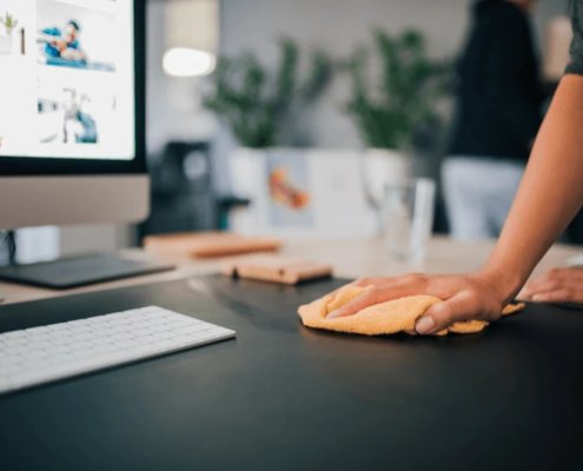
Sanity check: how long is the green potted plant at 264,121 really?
approx. 0.67 metres
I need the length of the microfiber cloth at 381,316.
approx. 0.24 metres
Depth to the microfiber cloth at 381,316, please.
approx. 0.94 metres
